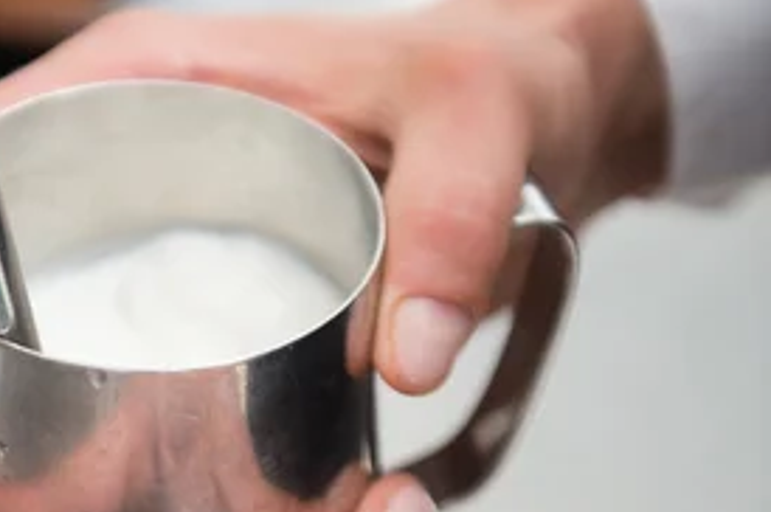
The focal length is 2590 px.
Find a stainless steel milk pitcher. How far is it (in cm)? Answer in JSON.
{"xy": [175, 448], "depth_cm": 40.2}
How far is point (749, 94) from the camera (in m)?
0.58
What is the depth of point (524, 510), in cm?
60.6
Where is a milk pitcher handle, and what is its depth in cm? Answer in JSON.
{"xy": [513, 358], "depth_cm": 47.1}
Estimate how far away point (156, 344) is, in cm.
43.0
